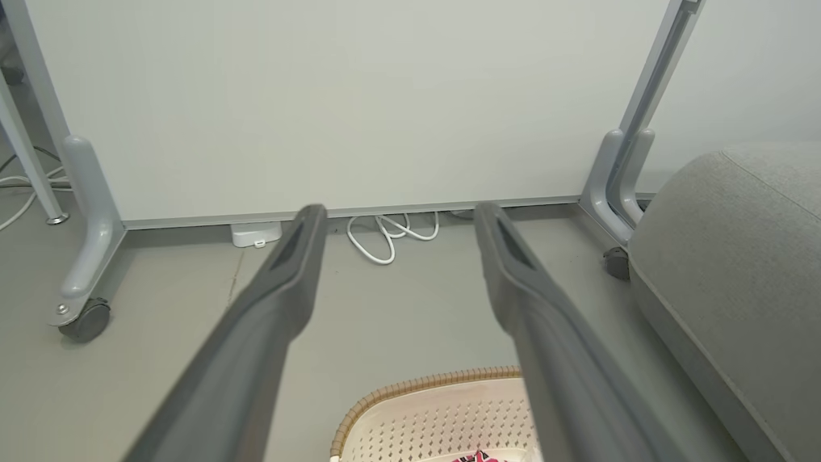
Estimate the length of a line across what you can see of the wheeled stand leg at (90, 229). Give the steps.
True size ≈ 27.7 cm
Opposite edges: (81, 342), (97, 158)
Size in pixels = √((97 - 81)² + (342 - 158)²) = 185 px
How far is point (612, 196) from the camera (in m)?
0.890
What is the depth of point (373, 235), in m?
0.822
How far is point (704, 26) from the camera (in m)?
0.699
